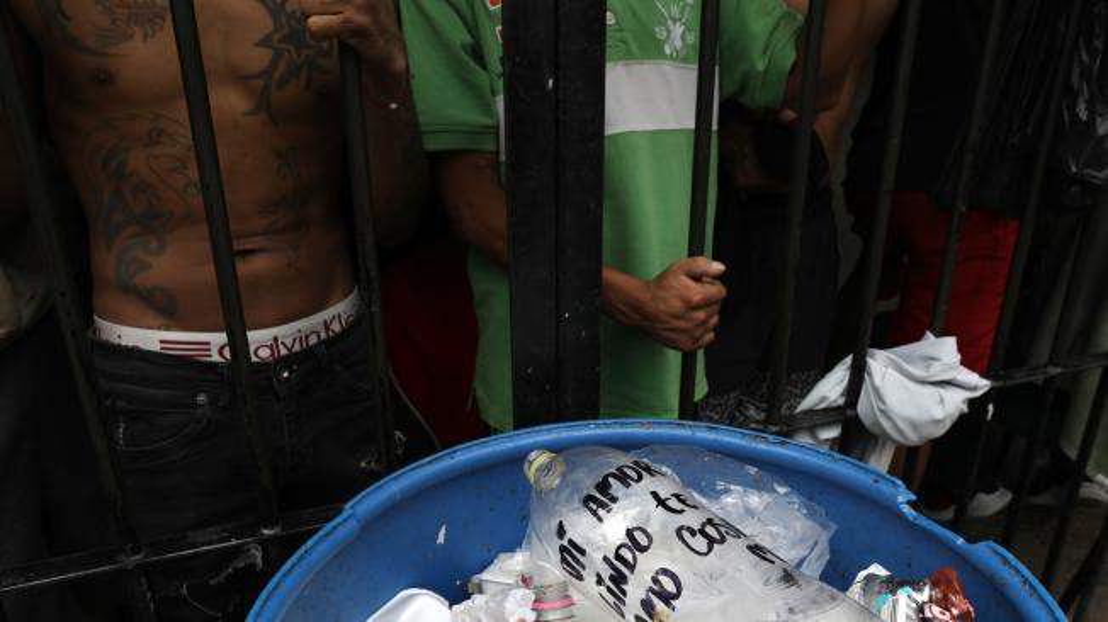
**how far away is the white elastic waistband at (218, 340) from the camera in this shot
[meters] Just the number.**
1.272

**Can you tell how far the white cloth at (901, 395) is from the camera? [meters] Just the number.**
1.212

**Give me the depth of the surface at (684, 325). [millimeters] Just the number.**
1133

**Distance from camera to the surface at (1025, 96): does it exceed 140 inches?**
no

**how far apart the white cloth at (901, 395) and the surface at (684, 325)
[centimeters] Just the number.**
27.1

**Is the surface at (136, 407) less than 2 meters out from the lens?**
yes

